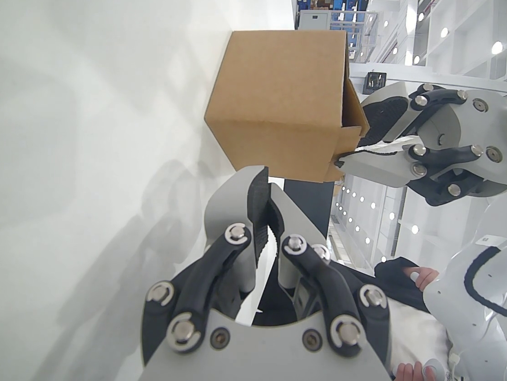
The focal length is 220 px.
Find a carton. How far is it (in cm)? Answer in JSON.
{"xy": [278, 103], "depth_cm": 12.8}
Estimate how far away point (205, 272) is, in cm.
7.2
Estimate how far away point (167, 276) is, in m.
0.108
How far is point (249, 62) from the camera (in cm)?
14.3
